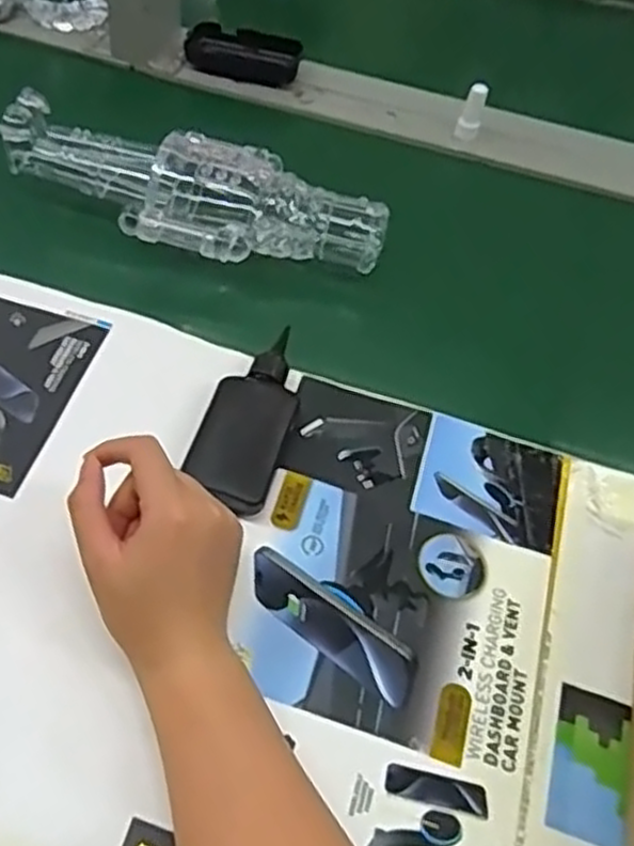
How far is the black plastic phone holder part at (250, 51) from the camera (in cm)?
76.1
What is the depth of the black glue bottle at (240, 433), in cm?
51.8
